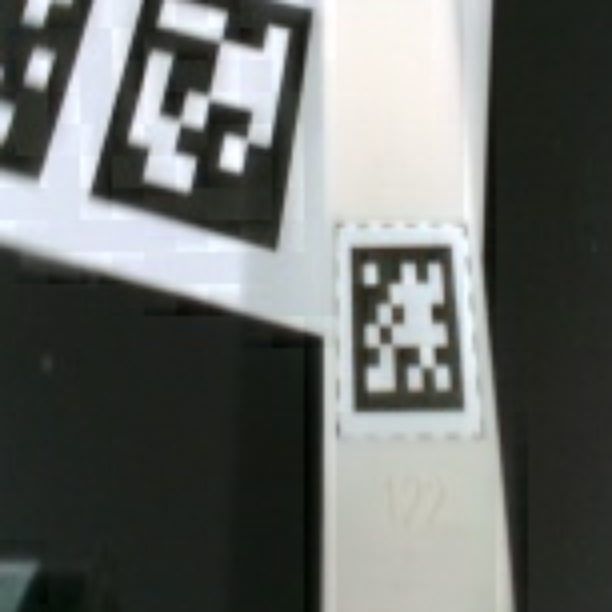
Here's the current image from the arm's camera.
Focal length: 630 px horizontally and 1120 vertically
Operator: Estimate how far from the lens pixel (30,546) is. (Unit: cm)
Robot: 13.5 cm
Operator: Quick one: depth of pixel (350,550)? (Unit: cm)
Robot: 10.3 cm
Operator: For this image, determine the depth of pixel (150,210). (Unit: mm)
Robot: 160 mm
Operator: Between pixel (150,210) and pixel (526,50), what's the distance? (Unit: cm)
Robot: 10.5 cm
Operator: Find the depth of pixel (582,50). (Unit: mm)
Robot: 172 mm
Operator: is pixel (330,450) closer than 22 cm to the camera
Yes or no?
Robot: yes
